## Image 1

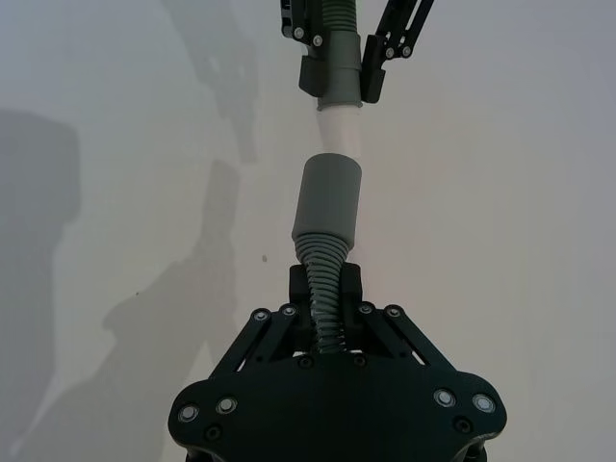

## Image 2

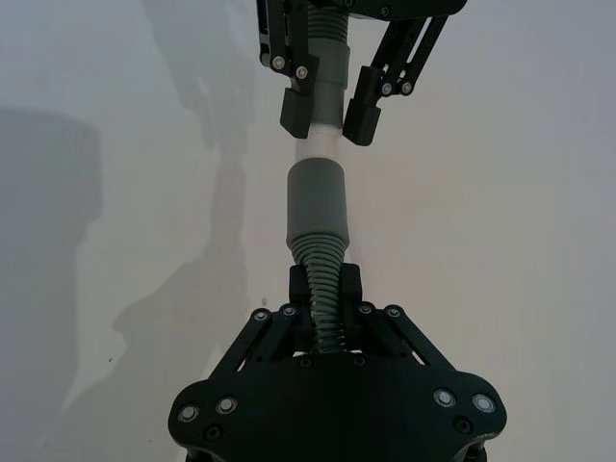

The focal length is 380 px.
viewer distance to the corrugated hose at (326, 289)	15.6 centimetres
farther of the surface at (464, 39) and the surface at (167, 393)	The surface at (464, 39)
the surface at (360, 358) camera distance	12.0 centimetres
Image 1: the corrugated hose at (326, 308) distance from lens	15.5 centimetres
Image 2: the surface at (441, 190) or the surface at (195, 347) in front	The surface at (195, 347)
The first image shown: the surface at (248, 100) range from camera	29.6 centimetres
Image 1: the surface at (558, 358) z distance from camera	36.0 centimetres
